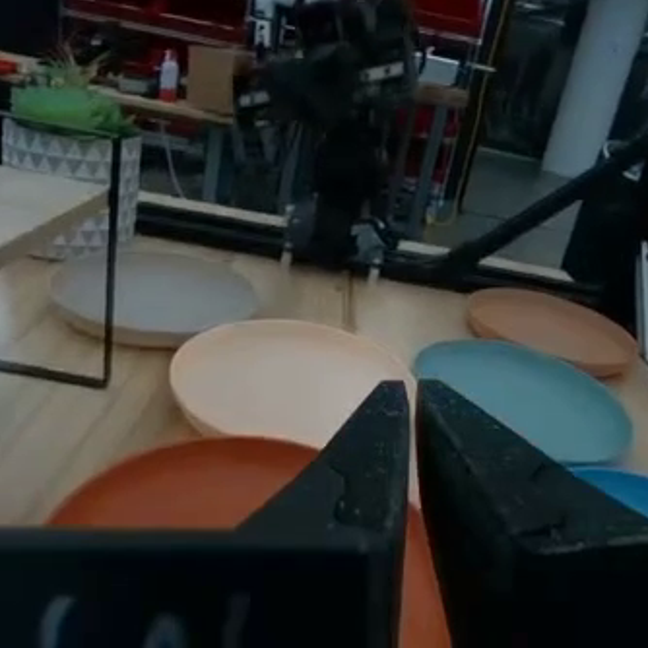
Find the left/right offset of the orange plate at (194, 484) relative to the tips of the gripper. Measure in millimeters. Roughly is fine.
Left by 104 mm
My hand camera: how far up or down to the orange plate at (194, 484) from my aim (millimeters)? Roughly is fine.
Down by 160 mm
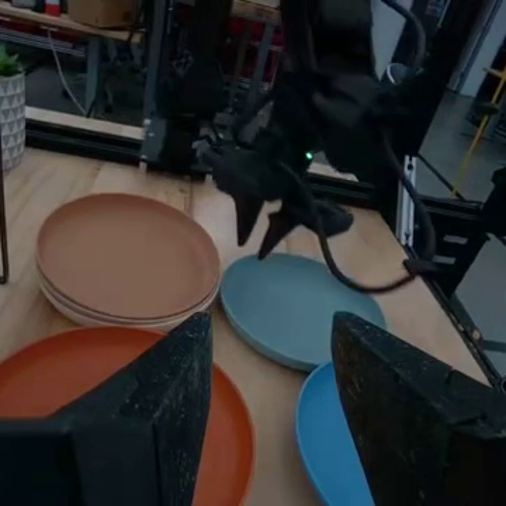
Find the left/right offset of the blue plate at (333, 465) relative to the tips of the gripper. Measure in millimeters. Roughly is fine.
Right by 62 mm
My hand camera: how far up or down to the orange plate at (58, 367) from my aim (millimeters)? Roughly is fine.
Down by 147 mm
